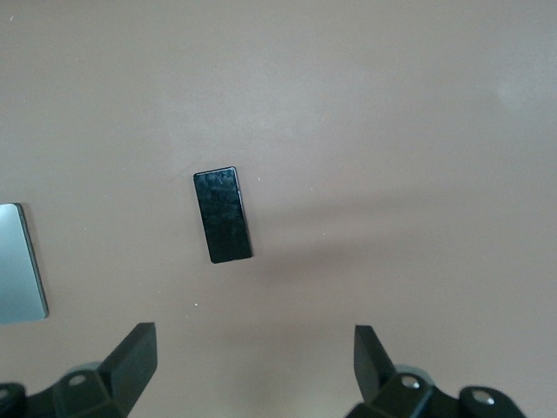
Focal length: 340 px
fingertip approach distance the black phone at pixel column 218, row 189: 412 millimeters.
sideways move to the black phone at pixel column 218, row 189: 91 millimeters left.
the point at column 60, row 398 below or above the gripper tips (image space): Below.
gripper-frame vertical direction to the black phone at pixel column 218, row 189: Up.
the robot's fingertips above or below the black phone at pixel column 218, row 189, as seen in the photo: Below.
